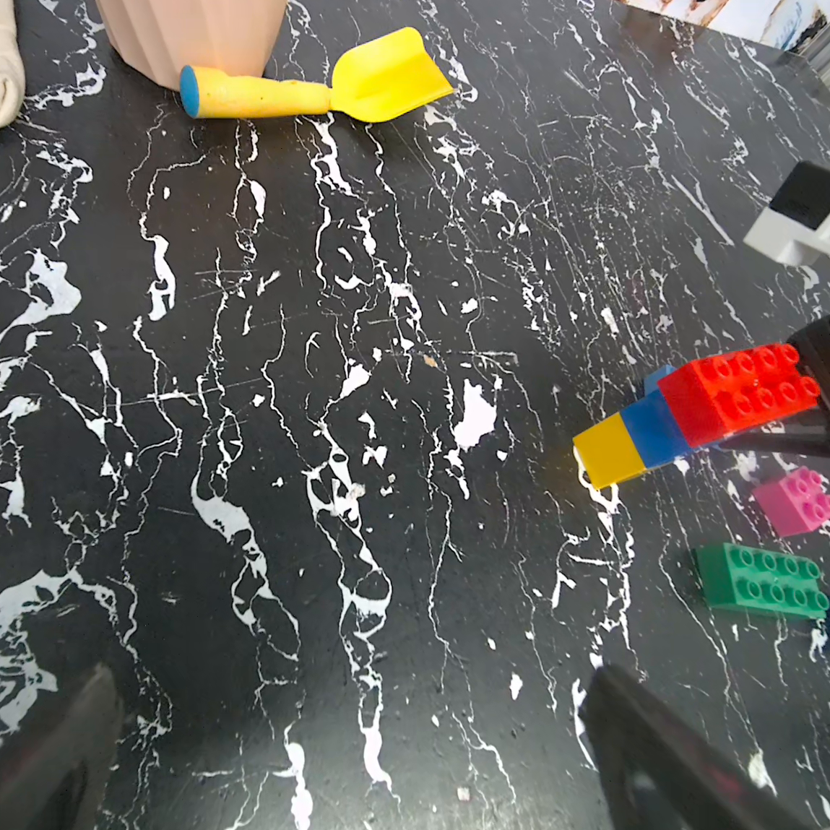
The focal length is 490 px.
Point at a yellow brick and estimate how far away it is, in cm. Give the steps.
Location: (604, 445)
Endpoints: (584, 465), (632, 442)
Apparent size = sqrt((632 - 584)^2 + (465 - 442)^2) = 53 px
Physical size: about 3.1 cm
Distance from the camera = focal length * physical size / apparent size = 490 * 3.1 / 53 = 28.7 cm
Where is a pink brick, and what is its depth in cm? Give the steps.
Location: (797, 506)
Endpoints: (769, 518), (822, 488)
Apparent size = sqrt((822 - 769)^2 + (518 - 488)^2) = 61 px
Physical size: about 3.7 cm
Distance from the camera = focal length * physical size / apparent size = 490 * 3.7 / 61 = 29.7 cm
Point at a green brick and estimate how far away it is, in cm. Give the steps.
Location: (758, 581)
Endpoints: (699, 573), (818, 586)
Apparent size = sqrt((818 - 699)^2 + (586 - 573)^2) = 120 px
Physical size: about 6.9 cm
Distance from the camera = focal length * physical size / apparent size = 490 * 6.9 / 120 = 28.2 cm
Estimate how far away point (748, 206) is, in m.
0.463
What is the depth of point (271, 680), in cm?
20.3
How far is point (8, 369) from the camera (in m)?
0.222
